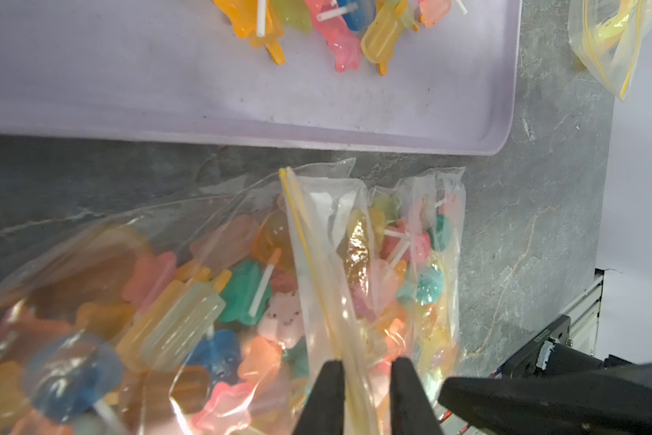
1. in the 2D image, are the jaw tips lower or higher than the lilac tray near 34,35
Lower
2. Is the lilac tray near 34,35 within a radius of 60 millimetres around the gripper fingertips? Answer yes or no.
No
